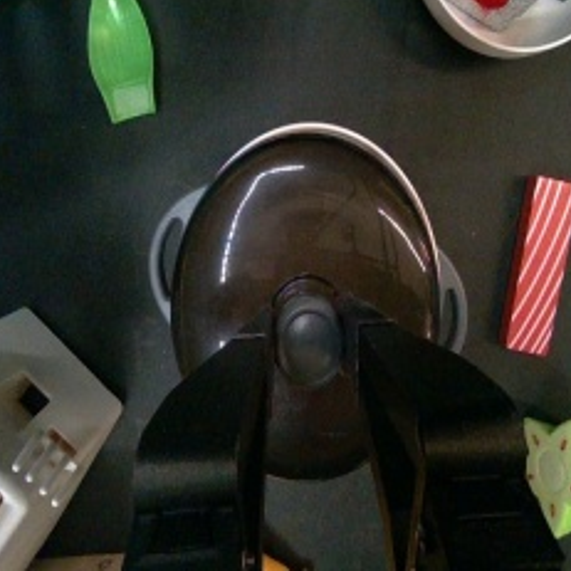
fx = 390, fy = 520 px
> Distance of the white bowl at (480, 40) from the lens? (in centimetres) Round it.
19 cm.
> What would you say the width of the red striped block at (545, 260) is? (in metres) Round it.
0.03 m.
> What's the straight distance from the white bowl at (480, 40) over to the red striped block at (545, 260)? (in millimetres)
102 mm.
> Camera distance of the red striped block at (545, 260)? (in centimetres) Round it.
22 cm.
